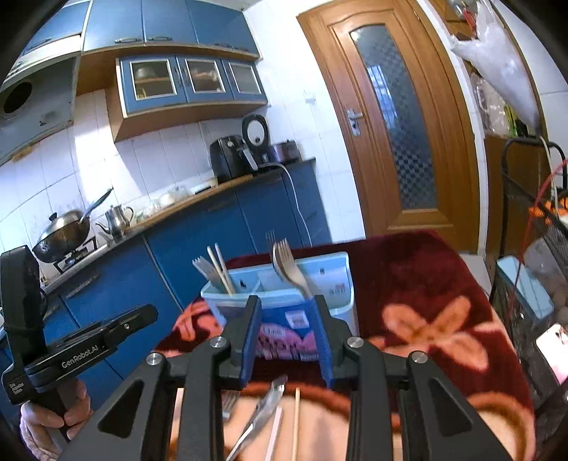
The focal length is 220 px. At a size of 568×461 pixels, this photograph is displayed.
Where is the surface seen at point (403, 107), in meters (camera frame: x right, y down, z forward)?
(0.707, -0.826, 0.963)

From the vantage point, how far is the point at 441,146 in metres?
0.943

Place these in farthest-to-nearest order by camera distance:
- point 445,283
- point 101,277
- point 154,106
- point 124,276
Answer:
1. point 154,106
2. point 124,276
3. point 101,277
4. point 445,283

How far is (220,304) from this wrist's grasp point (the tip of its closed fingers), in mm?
135

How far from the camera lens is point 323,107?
4.091 ft

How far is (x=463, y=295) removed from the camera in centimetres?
23.5

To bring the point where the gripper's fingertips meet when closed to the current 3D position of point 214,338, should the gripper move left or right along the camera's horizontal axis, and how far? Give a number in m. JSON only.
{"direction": "left", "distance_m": 0.030}

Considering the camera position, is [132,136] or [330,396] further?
[132,136]

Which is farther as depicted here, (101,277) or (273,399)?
(101,277)

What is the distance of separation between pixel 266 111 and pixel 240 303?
5.515 feet

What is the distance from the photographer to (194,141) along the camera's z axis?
1275mm

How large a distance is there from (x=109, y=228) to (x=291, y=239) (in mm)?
1042

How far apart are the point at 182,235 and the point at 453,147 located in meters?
1.495

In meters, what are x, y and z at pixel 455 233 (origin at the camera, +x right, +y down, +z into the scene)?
(1.132, -0.087, 1.111)

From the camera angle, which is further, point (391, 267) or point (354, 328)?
point (391, 267)

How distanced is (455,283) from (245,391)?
34.3 centimetres

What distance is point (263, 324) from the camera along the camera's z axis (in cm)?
22.9

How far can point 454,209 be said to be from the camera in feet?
3.485

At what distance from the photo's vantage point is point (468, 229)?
1043mm

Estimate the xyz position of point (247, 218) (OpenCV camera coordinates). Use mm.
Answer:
(-175, -134, 1027)

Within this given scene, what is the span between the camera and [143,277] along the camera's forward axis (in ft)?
2.089

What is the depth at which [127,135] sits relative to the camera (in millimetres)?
876

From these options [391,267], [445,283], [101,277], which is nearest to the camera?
[445,283]

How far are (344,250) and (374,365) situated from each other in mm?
438

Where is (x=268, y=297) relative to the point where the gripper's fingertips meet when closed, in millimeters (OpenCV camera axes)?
(-18, 16, 91)

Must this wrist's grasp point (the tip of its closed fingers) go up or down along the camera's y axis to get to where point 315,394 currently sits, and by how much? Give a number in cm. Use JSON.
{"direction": "down", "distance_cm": 12.8}
